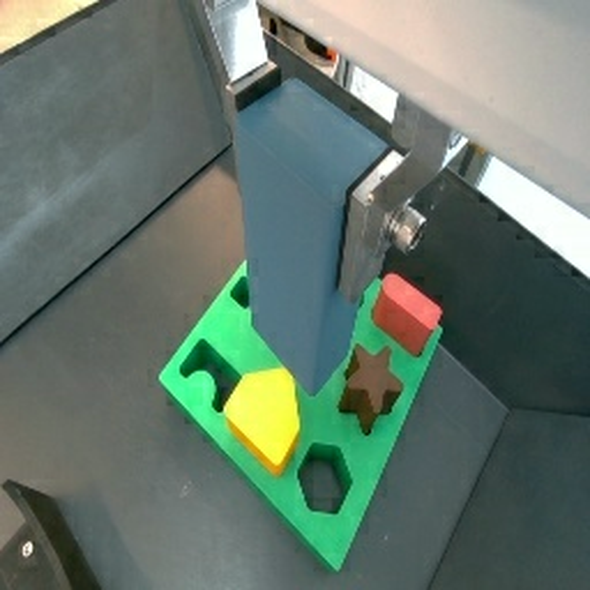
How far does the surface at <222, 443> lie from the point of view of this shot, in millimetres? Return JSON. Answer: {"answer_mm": 359}
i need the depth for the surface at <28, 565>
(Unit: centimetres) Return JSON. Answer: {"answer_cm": 34.9}
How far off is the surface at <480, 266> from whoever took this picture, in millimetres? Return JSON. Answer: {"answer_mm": 398}
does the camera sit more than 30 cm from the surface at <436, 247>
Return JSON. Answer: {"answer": true}
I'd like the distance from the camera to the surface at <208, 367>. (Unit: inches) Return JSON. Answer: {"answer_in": 17.1}
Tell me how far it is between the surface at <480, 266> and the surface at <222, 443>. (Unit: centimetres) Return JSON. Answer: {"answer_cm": 31.3}
